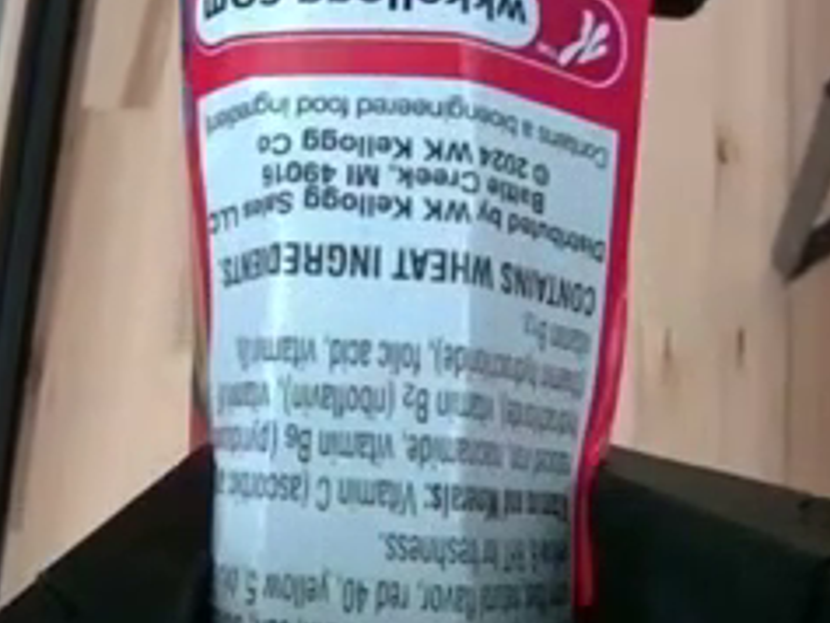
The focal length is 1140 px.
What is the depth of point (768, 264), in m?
0.439
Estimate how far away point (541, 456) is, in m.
0.084
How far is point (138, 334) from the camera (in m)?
0.526
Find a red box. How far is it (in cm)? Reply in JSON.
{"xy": [411, 180], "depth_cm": 8.3}
